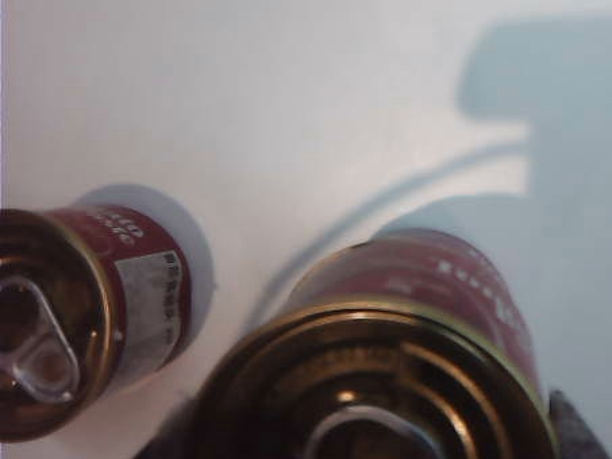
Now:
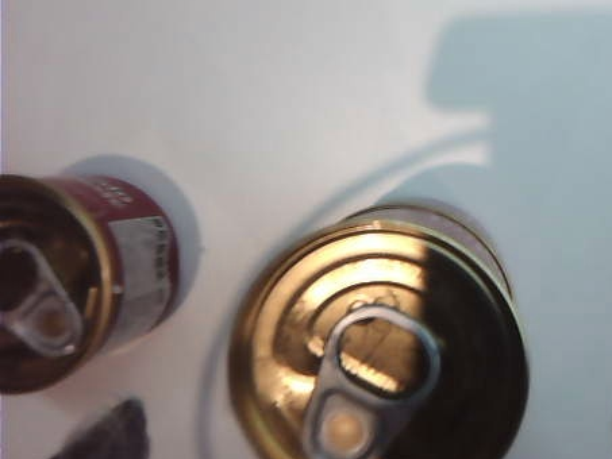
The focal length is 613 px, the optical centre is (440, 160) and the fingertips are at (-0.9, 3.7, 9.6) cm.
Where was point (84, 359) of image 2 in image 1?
[83, 406]
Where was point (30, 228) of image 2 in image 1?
[33, 265]
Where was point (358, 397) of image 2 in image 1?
out of view
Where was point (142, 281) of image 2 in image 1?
[147, 323]
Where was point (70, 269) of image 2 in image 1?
[73, 309]
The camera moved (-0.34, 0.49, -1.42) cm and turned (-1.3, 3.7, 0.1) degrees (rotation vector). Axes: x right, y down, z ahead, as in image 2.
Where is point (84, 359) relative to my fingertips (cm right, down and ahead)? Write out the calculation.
Match in image 1: (83, 406)
Lens distortion: small
With the camera's turn undone = (83, 406) rotated by (1.3, -3.7, -0.1) degrees = (32, 400)
Disparity in x = 32 - 84 = -52 px
Pixels from centre = 32 - 440 = -408 px
Depth = (focal length * move right - pixels from centre * move ahead) / disparity = (613 * (-0.34) - (-408) * (-1.42)) / (-52) = (-208.42 - 579.36) / (-52) = -787.78 / (-52) = 15.1 cm
Right of the camera = (x - centre x) * depth / focal length = (84 - 440) * 15.1 / 613 = -8.8 cm
Down from the camera = (y - centre y) * depth / focal length = (359 - 160) * 15.1 / 613 = 4.9 cm
Offset = (right, down, depth) - fingertips = (-8.8, 4.9, 15.1) - (-0.9, 3.7, 9.6) = (-7.9, 1.2, 5.5) cm
If I closed now, would that point be between the fingertips? no
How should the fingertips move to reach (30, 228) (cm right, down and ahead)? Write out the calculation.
Match in image 1: (33, 265)
Lens distortion: small
With the camera's turn undone = (33, 265) rotated by (1.3, -3.7, -0.1) degrees = (-25, 256)
Disparity in x = -25 - 30 = -55 px
Pixels from centre = -25 - 440 = -465 px
Depth = (focal length * move right - pixels from centre * move ahead) / disparity = (613 * (-0.34) - (-465) * (-1.42)) / (-55) = (-208.42 - 660.3) / (-55) = -868.72 / (-55) = 15.8 cm
Right of the camera = (x - centre x) * depth / focal length = (30 - 440) * 15.8 / 613 = -10.6 cm
Down from the camera = (y - centre y) * depth / focal length = (228 - 160) * 15.8 / 613 = 1.8 cm
Offset = (right, down, depth) - fingertips = (-10.6, 1.8, 15.8) - (-0.9, 3.7, 9.6) = (-9.7, -1.9, 6.2) cm
If I closed now, would that point be between the fingertips? no
